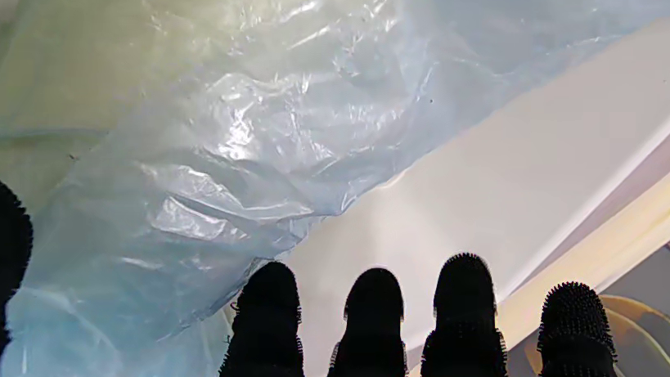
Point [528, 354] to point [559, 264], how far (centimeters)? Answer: That's roughly 7.1 centimeters.
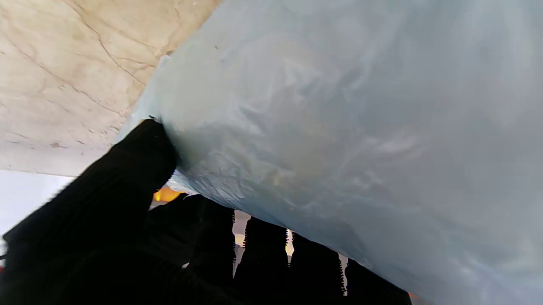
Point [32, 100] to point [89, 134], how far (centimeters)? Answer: That's roughly 9.7 centimeters.
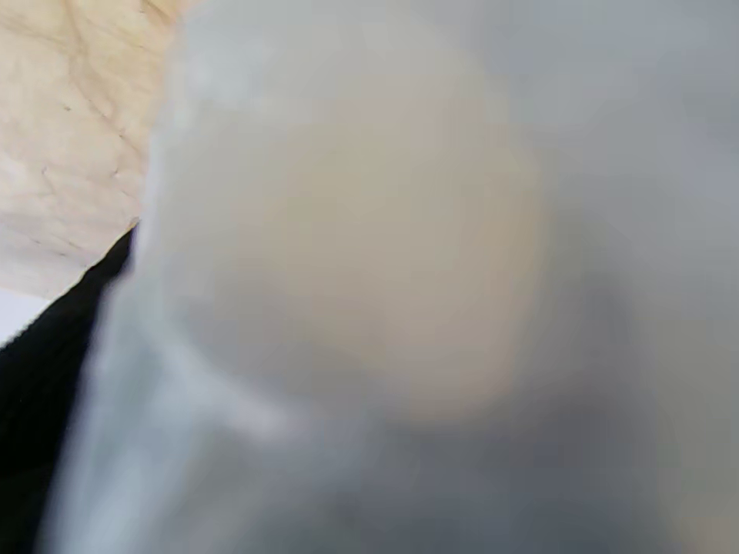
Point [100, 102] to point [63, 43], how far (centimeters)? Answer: That's roughly 2.7 centimeters.
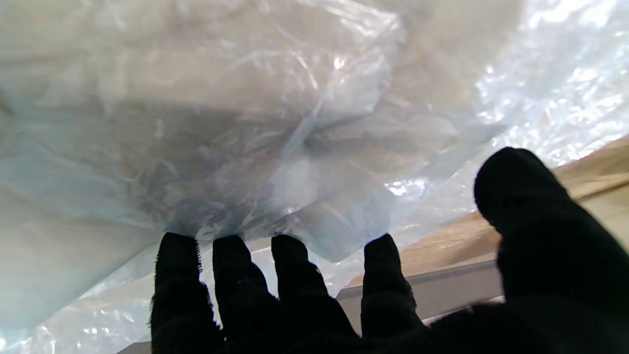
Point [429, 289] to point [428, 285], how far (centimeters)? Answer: That's roughly 1.0 centimeters.
